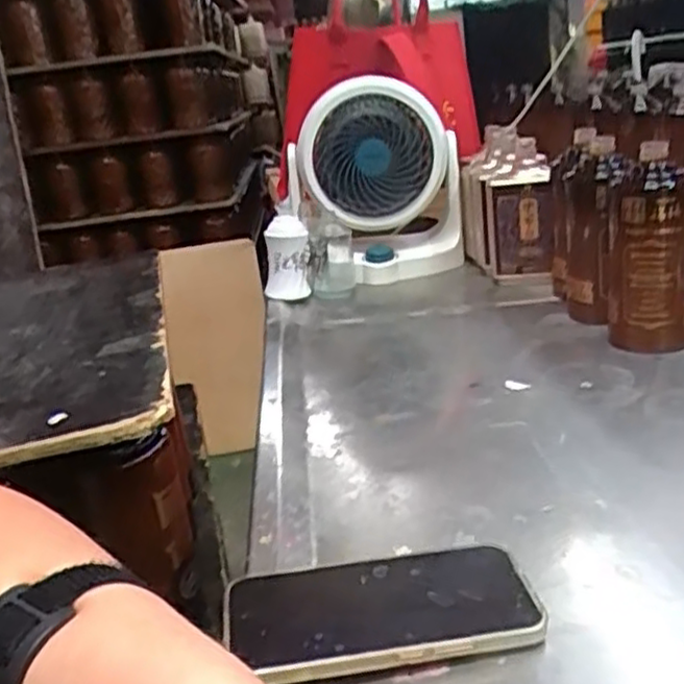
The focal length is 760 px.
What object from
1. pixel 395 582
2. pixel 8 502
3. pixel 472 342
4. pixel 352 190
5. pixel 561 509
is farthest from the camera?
pixel 352 190

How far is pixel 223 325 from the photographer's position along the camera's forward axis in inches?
72.18

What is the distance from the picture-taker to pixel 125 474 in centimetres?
56.4

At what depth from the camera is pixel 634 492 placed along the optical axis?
493mm

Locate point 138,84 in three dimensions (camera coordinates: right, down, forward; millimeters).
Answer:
(-454, -573, 1690)

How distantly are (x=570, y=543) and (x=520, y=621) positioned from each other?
0.09 metres

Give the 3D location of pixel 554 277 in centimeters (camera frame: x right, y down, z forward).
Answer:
(25.1, -7.6, 89.2)

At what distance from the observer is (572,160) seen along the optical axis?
0.83 m

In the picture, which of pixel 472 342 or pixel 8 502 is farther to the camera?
pixel 472 342

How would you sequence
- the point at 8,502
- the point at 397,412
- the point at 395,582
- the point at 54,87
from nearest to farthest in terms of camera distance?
the point at 8,502 → the point at 395,582 → the point at 397,412 → the point at 54,87

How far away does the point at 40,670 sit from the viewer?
25.7cm

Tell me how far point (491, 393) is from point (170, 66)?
4.293 feet

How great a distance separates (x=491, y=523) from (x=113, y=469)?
0.912 ft

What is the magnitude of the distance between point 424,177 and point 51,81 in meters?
1.15

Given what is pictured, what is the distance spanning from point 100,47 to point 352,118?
0.95 m

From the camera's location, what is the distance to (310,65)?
1.09 meters

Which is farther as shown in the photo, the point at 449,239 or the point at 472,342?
the point at 449,239

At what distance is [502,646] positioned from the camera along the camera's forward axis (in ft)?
1.19

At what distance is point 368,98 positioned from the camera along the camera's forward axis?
1005mm

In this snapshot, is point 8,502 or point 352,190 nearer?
point 8,502

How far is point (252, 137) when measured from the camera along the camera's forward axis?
8.604 ft

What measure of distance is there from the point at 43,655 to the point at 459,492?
31.1 centimetres

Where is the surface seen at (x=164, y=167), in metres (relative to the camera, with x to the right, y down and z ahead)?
(-0.411, -0.404, 1.753)
